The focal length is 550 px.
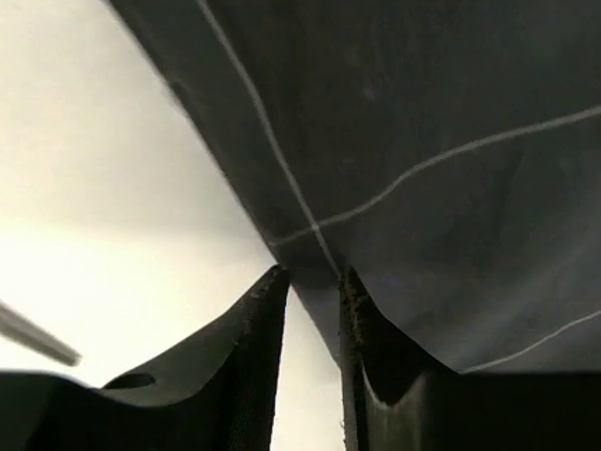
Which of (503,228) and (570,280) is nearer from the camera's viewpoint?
(503,228)

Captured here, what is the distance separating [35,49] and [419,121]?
86mm

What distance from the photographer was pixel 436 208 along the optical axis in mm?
152

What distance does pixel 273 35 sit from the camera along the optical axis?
0.377 ft

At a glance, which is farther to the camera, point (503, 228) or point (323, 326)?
point (323, 326)

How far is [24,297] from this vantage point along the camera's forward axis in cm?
17.8

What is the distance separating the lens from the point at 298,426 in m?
0.253

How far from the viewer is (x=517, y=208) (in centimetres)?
15.3

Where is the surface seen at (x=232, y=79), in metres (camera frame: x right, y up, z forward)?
(-0.015, 0.032, 0.122)

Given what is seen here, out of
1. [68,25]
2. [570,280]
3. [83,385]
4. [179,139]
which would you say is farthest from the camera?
[570,280]

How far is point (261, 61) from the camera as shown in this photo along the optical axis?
11.9 centimetres

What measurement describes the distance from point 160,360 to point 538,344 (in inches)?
6.21

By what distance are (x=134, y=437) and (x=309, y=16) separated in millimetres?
90

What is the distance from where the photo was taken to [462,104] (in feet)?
0.425

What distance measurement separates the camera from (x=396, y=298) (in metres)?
0.175

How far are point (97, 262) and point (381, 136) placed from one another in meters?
0.092

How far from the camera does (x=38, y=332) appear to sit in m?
0.192

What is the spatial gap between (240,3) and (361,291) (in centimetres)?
6.6

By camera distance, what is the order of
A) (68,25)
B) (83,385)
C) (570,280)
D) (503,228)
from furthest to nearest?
(570,280), (503,228), (68,25), (83,385)

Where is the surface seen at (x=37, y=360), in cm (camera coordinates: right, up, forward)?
(-9.5, -4.9, 20.4)

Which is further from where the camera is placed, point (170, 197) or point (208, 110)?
point (170, 197)

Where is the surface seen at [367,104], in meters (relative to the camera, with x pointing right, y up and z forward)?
(0.016, 0.028, 0.127)

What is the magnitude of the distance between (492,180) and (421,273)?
37mm
